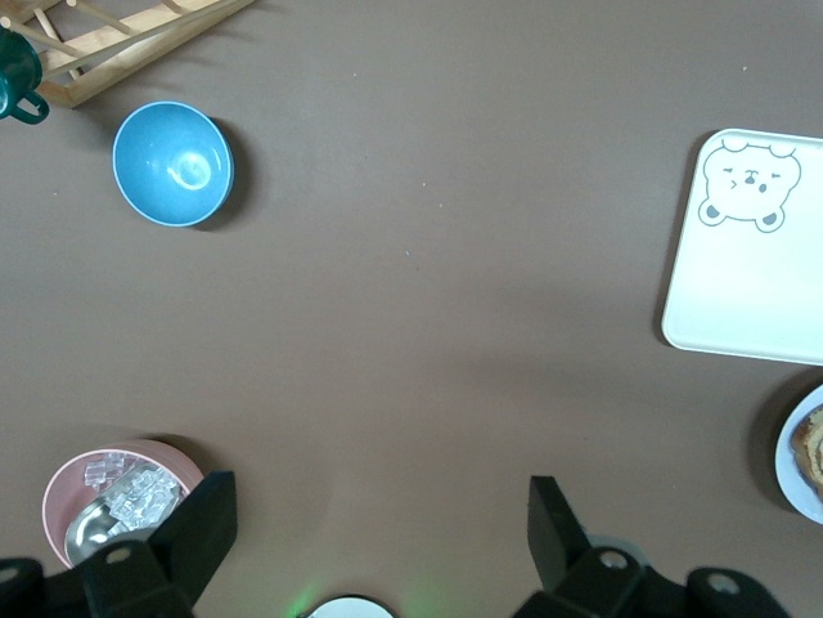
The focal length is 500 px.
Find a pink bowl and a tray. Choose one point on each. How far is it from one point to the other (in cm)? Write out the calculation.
Pink bowl: at (67, 496), depth ≈ 63.1 cm
Tray: at (743, 296), depth ≈ 61.7 cm
Gap across the image ≈ 89.2 cm
Depth gap = 63.1 − 61.7 = 1.4 cm
Distance = √(gap across the image² + depth gap²) = √(89.2² + 1.4²) = 89.2 cm
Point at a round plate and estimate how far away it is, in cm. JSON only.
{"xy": [804, 498], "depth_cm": 63.9}
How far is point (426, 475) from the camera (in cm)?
67.7
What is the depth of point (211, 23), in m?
0.567
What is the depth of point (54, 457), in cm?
68.5
